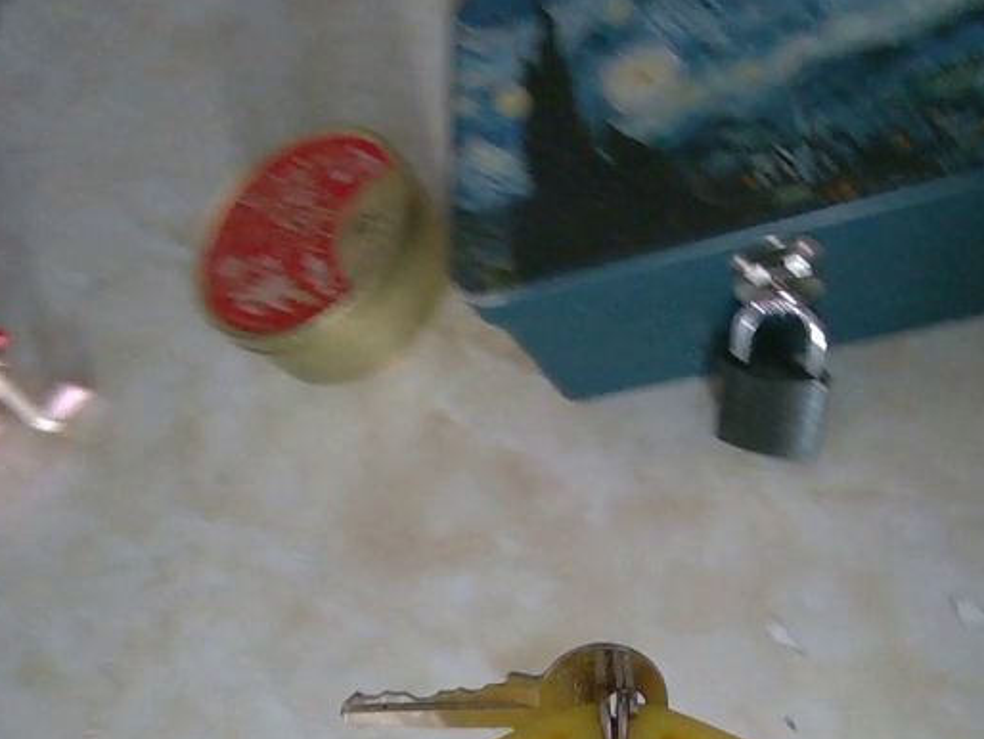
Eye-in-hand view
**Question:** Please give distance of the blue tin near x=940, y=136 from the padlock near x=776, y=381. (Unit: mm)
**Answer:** 73

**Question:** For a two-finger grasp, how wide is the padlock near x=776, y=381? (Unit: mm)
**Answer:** 29

